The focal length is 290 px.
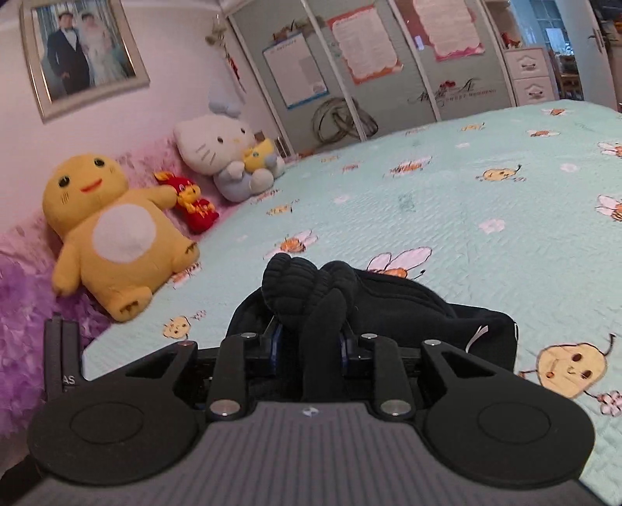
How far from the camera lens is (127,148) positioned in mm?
1183

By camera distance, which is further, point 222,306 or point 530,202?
point 222,306

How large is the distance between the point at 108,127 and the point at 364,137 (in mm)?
1960

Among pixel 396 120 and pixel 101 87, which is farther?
pixel 396 120

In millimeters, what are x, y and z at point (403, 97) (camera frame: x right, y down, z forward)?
(721, -1255, 2001)

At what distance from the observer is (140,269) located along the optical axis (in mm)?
763

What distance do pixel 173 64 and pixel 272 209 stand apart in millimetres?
1368

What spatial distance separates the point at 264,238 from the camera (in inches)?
35.51

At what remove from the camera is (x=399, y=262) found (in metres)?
0.528

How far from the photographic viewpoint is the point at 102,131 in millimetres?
1048

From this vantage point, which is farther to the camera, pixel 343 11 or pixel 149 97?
pixel 343 11

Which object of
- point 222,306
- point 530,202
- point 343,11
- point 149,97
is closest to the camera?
point 530,202

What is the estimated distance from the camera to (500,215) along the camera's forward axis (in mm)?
500

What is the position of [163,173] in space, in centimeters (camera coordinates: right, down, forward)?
(-70.5, -37.4, 119.1)

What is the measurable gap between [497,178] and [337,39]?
2.008m

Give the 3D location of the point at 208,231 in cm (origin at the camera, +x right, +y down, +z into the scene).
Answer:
(-47.1, -10.0, 123.5)

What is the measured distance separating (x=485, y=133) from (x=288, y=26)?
196.7cm

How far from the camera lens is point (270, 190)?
1373 mm

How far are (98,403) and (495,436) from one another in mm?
95

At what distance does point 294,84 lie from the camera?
7.317 ft

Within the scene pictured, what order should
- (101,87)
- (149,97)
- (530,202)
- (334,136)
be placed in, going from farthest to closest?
(334,136) → (149,97) → (101,87) → (530,202)

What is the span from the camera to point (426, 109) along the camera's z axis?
6.517 ft

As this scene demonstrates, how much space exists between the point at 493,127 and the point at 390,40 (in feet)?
4.535
